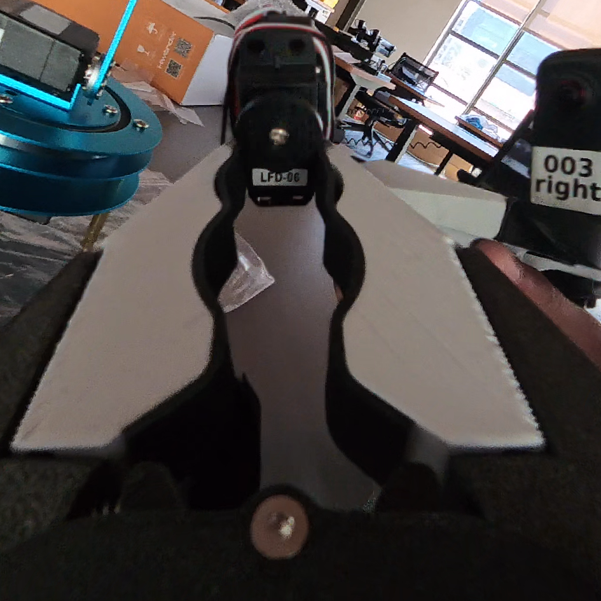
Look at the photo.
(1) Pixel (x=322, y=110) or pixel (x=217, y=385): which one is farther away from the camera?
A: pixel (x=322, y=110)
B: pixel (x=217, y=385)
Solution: A
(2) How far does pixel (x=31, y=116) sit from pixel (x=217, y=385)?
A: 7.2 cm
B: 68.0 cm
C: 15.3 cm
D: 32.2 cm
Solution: C
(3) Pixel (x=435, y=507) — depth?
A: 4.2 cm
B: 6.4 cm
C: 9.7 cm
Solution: B
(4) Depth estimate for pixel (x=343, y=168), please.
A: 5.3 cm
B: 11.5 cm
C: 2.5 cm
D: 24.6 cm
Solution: B
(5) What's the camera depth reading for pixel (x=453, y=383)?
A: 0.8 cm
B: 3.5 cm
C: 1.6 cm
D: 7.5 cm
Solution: D
